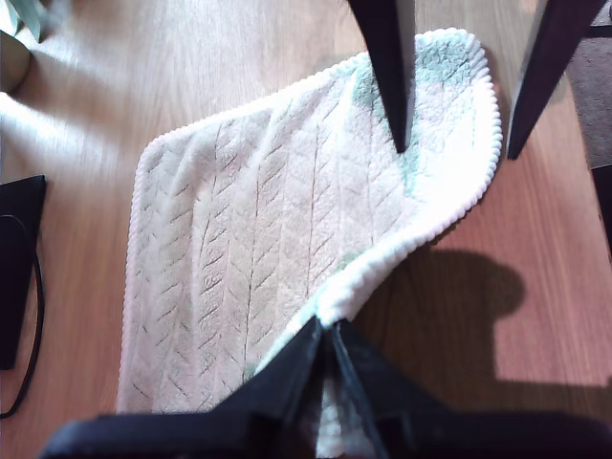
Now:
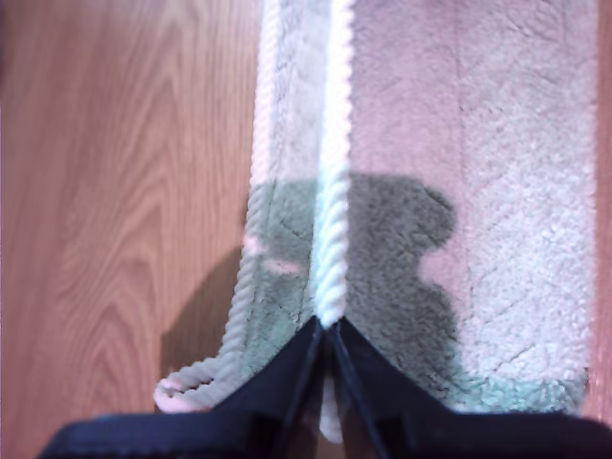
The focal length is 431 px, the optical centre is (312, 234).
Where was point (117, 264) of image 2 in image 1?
hidden
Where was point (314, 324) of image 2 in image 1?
on the gripper
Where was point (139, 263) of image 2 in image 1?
hidden
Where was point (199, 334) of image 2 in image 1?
out of view
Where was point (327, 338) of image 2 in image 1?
on the gripper
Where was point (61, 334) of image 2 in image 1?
out of view
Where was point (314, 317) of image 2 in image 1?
on the gripper
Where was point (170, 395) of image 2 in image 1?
out of view
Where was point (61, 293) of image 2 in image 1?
out of view
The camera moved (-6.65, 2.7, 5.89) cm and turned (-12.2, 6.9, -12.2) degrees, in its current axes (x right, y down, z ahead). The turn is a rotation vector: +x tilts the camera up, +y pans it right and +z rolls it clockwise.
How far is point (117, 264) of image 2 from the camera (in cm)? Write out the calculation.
Match in image 1: hidden, so can't triangulate
Depth ≈ 24.0 cm
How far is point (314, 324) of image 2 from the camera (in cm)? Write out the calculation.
Match in image 1: it moves with the camera, so can't triangulate
Depth ≈ 12.2 cm
